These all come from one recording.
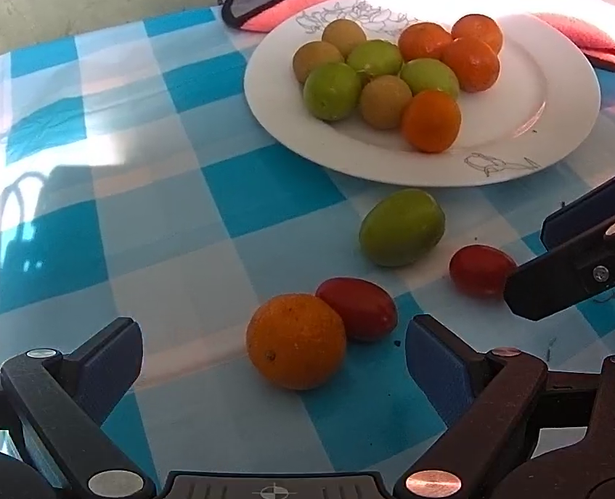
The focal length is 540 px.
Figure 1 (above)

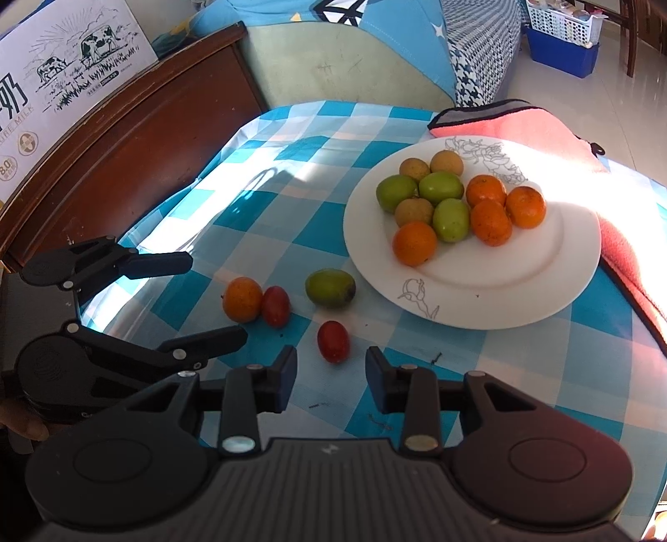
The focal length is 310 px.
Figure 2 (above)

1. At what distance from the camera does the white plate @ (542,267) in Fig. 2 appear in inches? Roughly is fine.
I'd say 7 inches.
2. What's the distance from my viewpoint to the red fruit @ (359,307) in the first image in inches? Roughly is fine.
I'd estimate 8 inches.
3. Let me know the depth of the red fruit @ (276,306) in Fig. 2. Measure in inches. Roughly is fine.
Around 8 inches.
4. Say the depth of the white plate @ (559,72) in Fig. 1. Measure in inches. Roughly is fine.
It's 11 inches away.
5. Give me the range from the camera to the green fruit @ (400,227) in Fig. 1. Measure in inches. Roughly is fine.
The camera is 8 inches from the green fruit @ (400,227) in Fig. 1.
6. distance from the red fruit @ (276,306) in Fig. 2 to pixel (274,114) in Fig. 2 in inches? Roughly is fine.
15 inches
